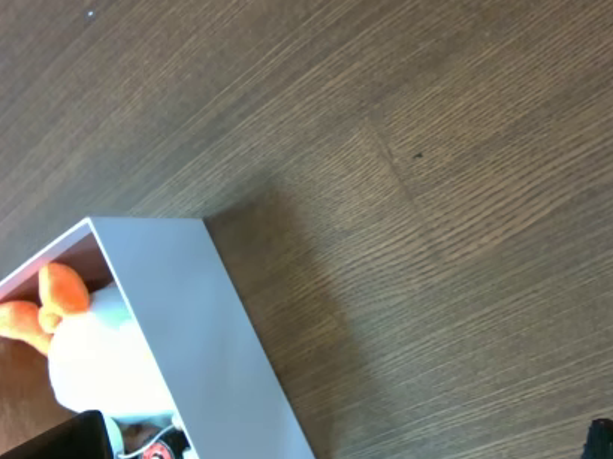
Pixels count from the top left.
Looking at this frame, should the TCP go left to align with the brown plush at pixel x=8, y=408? Yes.
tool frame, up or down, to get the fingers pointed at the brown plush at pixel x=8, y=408 down
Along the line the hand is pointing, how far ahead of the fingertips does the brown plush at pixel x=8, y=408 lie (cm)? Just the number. 15.2
